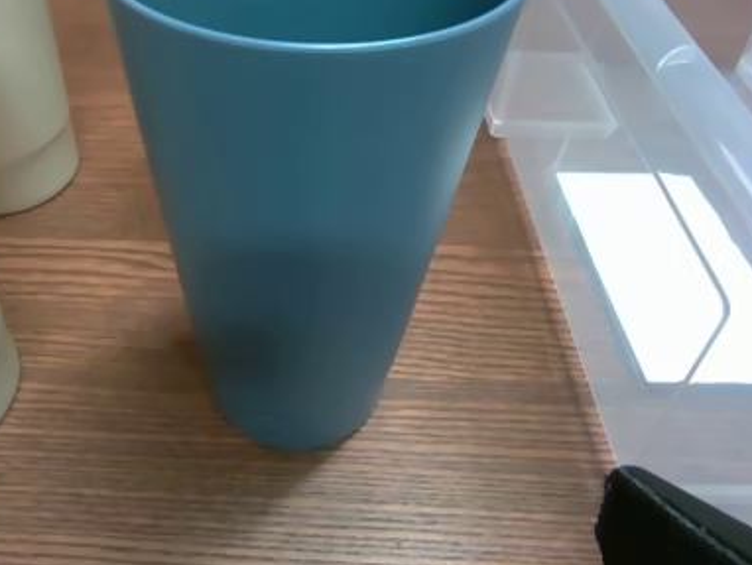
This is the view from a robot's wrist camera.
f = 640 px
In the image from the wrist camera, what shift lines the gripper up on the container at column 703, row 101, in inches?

right: 4.1, up: 1.5

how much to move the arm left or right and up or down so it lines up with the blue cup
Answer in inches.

right: 0.3, up: 2.2

